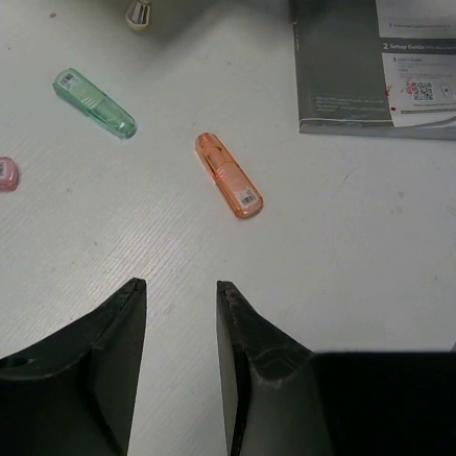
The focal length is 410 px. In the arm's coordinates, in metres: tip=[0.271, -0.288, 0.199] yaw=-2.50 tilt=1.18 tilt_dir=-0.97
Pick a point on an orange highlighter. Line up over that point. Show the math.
Orange highlighter: at (242, 197)
Spot straight below the gripper: (167, 333)
Gap right in the picture ~ 0.062 m
Gap up in the picture ~ 0.113 m
Picture right, in the arm's axes = (cos(yaw), sin(yaw)) = (cos(-2.50), sin(-2.50)) = (-0.801, -0.598)
Picture up, in the arm's axes = (-sin(yaw), cos(yaw)) = (0.598, -0.801)
Move = gap right * picture right + gap up * picture up = 0.062 * (-0.801, -0.598) + 0.113 * (0.598, -0.801) = (0.018, -0.128) m
Goal = tip + move = (0.271, -0.288) + (0.018, -0.128) = (0.289, -0.416) m
Length of the move = sqrt(0.018**2 + (-0.128)**2) = 0.129 m
Lined up already (within 0.02 m)? 0.129 >= 0.02, so no
